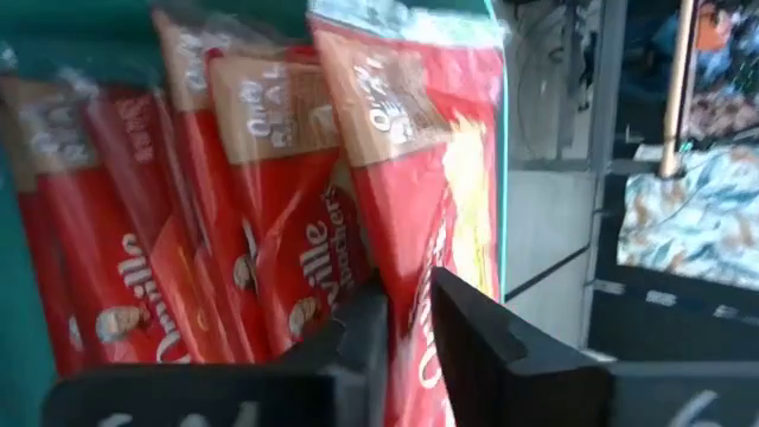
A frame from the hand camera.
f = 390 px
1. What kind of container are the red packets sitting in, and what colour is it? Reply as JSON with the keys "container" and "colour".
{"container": "bin or box", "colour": "teal green"}
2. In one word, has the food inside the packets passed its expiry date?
Unknown
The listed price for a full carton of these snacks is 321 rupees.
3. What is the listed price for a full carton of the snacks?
321 rupees
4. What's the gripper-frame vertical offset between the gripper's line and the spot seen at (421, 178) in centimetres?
Looks like 3.1 cm up.
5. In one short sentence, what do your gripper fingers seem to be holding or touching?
My dark gripper fingers seem to be at one of the red packets.
